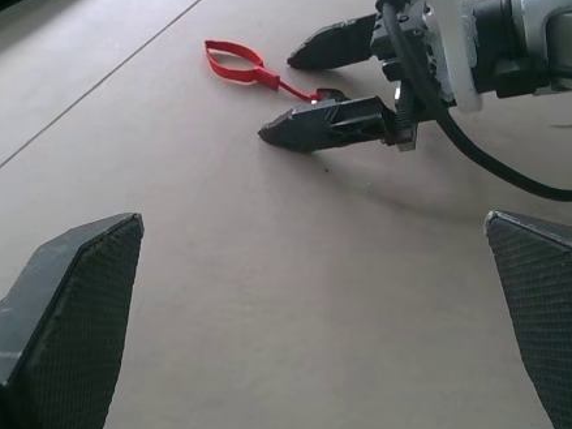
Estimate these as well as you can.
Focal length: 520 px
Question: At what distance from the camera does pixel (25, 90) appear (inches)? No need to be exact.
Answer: 13 inches.

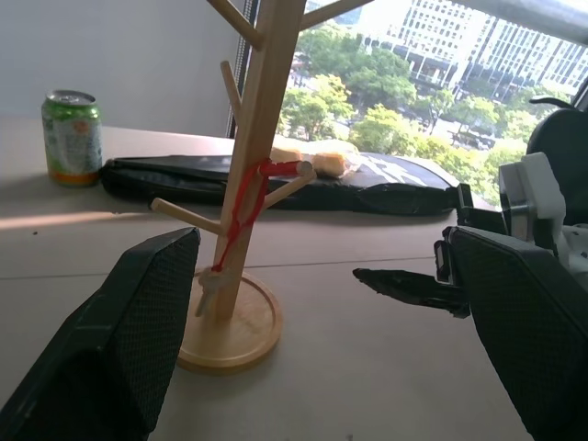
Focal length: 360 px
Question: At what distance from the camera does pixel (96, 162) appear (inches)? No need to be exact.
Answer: 18 inches.

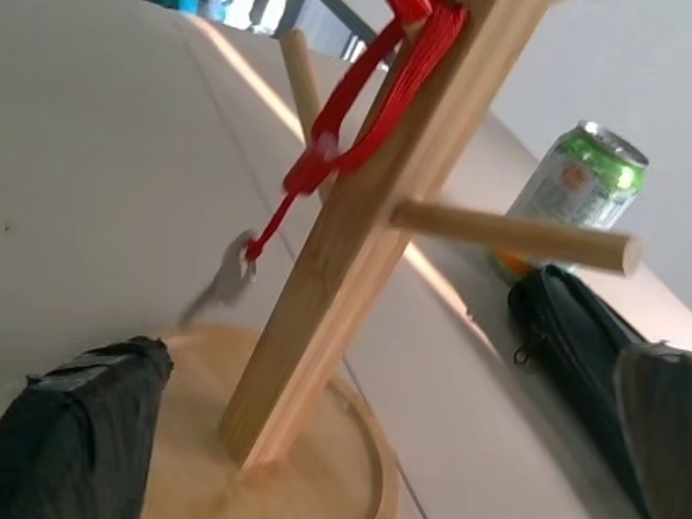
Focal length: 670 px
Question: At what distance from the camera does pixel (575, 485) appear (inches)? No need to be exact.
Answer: 14 inches.

